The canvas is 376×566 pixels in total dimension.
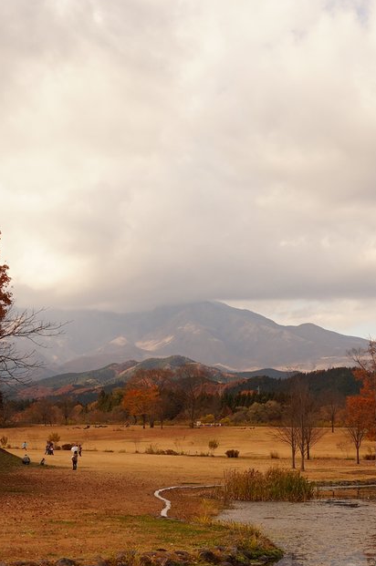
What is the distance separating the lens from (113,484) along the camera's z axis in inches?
1592

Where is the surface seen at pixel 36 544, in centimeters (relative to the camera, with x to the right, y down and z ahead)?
(-433, 757, 2096)

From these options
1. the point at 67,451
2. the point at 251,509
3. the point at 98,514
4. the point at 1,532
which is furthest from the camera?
the point at 67,451

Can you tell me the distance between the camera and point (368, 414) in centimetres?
7031

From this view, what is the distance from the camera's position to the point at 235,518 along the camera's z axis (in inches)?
1196

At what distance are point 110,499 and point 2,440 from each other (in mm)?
47824

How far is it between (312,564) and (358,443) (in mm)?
51085

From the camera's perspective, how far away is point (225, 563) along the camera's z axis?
2057 cm

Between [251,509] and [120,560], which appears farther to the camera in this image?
[251,509]

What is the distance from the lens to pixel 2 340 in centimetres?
3275

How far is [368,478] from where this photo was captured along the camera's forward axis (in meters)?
53.1

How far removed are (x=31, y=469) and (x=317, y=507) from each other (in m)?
21.0

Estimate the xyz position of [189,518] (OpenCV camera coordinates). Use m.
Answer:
(0.10, 9.30, 28.12)

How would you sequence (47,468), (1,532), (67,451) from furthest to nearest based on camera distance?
(67,451), (47,468), (1,532)

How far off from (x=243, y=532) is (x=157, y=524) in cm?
314

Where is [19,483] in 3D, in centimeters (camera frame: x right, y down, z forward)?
(-886, 1065, 3844)

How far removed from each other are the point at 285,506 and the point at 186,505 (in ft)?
20.1

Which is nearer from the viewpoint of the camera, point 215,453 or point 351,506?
point 351,506

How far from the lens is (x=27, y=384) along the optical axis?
1199 inches

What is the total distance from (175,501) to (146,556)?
14180 millimetres

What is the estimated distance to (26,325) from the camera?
32.8 m

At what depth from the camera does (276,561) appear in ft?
70.8
